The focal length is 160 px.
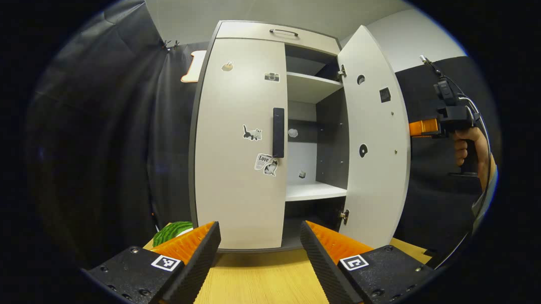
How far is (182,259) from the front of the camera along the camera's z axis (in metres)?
0.068

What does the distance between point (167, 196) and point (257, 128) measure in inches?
27.88

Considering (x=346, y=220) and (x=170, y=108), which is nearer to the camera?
(x=346, y=220)

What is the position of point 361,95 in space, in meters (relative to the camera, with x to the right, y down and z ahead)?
(0.285, -0.199, 0.412)

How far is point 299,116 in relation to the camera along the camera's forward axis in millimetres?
760

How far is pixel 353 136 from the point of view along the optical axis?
480mm

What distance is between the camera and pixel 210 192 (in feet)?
1.275

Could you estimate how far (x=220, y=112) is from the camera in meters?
0.395

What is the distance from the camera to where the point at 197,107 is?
0.380 metres

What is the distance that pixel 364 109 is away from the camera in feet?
1.347

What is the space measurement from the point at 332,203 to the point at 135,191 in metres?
0.914

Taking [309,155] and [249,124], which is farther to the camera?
[309,155]

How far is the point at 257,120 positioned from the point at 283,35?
0.414m

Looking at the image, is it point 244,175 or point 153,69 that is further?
point 153,69

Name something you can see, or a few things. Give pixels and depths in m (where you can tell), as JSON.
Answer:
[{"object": "light wooden tabletop", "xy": [255, 287]}, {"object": "green striped watermelon-like ball", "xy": [172, 232]}, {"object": "tall pale-grey double-door shoe cabinet", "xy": [250, 136], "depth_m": 0.412}]

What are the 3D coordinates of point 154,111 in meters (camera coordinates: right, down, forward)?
(-0.640, -0.260, 0.700)

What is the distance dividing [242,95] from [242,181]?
263 mm

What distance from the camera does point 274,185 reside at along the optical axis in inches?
16.79
